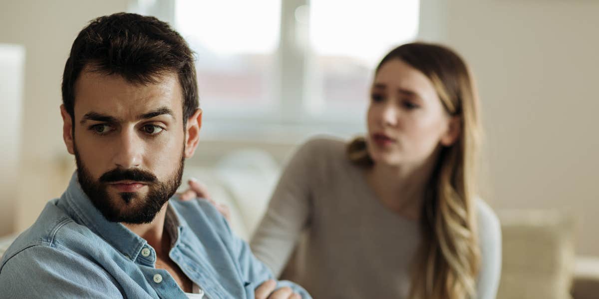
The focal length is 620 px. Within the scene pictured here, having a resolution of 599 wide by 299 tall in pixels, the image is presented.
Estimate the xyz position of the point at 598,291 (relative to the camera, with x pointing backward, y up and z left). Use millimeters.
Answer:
(-2205, -501, -1057)

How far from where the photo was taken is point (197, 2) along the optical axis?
11.0 feet

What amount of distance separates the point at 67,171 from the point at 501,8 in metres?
2.11

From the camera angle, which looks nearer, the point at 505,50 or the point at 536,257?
the point at 536,257

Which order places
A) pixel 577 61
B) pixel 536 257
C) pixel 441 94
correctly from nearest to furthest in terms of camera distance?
pixel 441 94, pixel 536 257, pixel 577 61

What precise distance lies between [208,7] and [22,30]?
0.95 meters

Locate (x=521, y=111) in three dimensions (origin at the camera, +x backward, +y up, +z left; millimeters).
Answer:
(-2939, 179, -1047)

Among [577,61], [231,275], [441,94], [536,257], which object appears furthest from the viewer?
[577,61]

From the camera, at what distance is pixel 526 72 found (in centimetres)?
292

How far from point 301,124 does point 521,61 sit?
1.15m

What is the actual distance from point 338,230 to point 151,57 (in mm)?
1005

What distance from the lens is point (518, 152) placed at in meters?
2.96

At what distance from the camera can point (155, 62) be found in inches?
34.6

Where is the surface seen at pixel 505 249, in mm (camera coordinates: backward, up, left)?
(-2158, -347, -712)

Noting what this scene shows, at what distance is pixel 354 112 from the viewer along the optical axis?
3396 millimetres

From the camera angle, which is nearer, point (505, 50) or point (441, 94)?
point (441, 94)

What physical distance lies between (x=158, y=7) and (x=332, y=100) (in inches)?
41.8

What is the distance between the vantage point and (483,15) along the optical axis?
2924 mm

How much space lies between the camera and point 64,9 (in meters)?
3.12

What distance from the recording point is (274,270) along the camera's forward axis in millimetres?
1592

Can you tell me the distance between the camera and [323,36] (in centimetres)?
333

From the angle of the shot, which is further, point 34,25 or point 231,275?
point 34,25

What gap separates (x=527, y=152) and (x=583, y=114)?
12.0 inches
